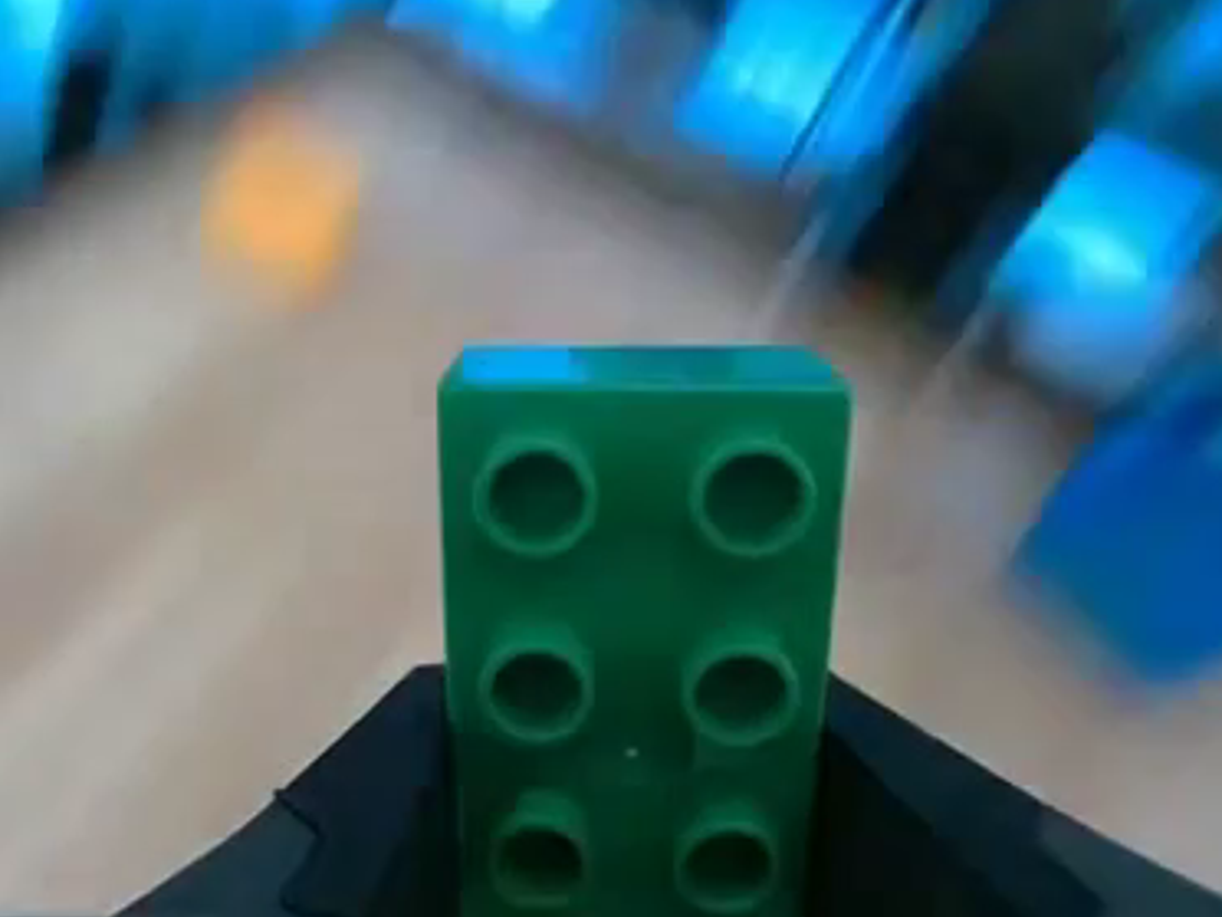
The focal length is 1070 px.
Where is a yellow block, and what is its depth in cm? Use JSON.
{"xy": [287, 188], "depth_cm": 50.3}
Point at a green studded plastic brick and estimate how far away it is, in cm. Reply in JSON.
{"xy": [642, 458], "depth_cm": 8.3}
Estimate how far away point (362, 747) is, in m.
0.09
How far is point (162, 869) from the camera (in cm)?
31.2
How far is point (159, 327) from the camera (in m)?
0.43
